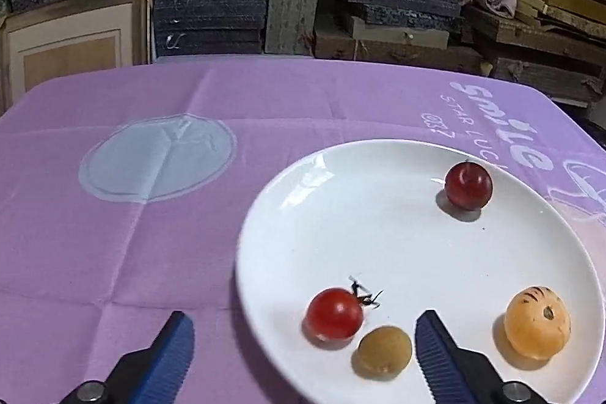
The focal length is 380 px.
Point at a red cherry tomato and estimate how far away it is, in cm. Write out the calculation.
Location: (335, 313)
Edges: (306, 313), (363, 313)
Apparent size = 363 - 306 = 57 px
Physical size: about 3.1 cm
Distance = focal length * physical size / apparent size = 380 * 3.1 / 57 = 20.7 cm
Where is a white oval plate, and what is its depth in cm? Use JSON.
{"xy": [359, 211], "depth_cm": 29.2}
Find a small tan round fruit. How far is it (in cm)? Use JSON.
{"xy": [536, 319], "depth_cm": 18.6}
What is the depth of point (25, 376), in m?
0.173
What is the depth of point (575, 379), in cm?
16.1
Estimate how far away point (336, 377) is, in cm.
18.4
